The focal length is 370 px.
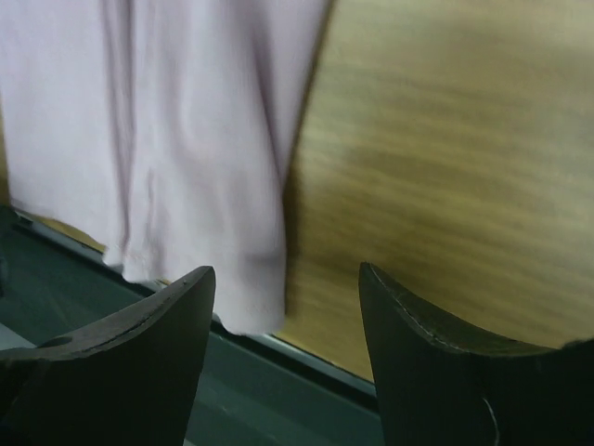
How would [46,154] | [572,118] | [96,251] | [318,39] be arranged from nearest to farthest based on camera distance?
[572,118] < [318,39] < [46,154] < [96,251]

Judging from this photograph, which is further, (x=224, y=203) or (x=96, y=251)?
(x=96, y=251)

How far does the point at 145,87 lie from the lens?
173 mm

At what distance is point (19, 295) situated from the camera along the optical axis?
31.5 centimetres

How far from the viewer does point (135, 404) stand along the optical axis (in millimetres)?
77

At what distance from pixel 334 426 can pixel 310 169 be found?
151 mm

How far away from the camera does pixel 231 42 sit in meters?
0.15

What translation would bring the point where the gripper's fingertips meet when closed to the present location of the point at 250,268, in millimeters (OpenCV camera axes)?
(-18, 1, 27)

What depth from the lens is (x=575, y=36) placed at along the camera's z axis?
103mm

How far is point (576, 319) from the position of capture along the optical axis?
13.2 centimetres

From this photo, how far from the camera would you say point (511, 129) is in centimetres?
11.8

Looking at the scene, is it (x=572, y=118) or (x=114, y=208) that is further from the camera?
(x=114, y=208)

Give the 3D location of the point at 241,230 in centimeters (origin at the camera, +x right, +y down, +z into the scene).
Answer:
(-2.7, 0.2, 17.3)

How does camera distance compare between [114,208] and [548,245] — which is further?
[114,208]

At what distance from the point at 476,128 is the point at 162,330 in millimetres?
115

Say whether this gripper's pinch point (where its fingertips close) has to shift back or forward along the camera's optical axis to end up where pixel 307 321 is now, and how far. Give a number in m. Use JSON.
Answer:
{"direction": "forward", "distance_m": 0.039}

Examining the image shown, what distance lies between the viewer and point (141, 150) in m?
0.18

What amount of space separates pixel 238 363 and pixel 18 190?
0.20 meters

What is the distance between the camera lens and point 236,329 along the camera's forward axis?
189 mm

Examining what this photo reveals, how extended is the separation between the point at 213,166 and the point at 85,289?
16.9cm

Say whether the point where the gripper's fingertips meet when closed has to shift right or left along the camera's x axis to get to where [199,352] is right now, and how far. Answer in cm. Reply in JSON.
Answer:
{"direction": "left", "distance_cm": 2.9}

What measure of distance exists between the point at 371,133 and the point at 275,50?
0.05 m

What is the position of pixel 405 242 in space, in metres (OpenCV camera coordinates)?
(0.043, 0.007, 0.149)

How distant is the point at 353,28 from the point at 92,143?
0.16 meters

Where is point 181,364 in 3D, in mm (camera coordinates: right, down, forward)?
(-34, 40, 106)

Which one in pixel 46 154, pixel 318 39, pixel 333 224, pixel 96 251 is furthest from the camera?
pixel 96 251

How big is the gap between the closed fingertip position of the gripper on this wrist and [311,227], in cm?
2.6
